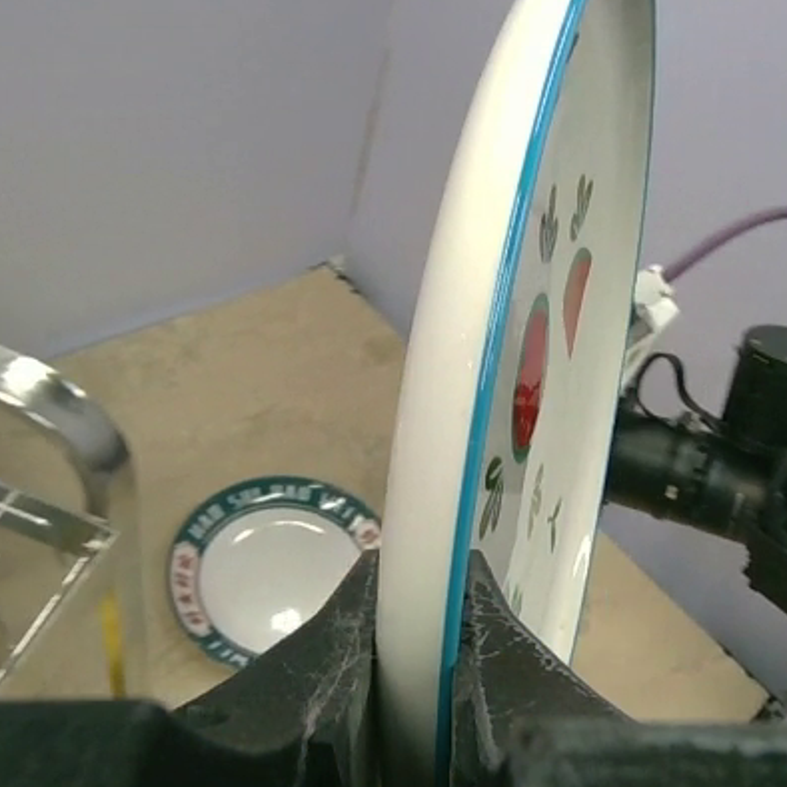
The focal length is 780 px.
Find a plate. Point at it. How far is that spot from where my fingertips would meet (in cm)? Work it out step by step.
Where the fingertips would meet: pixel (428, 567), depth ≈ 14.8 cm
Plate: pixel (264, 550), depth ≈ 69.4 cm
Forward = object depth − fingertip depth = 69.4 − 14.8 = 54.6 cm
Right of the fingertips ≈ -17.7 cm
Down from the fingertips ≈ 7.7 cm
Straight-line distance = √(forward² + right² + down²) = √(54.6² + (-17.7)² + 7.7²) = 57.9 cm
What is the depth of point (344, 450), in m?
0.799
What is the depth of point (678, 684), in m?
0.738
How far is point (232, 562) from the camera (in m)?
0.677
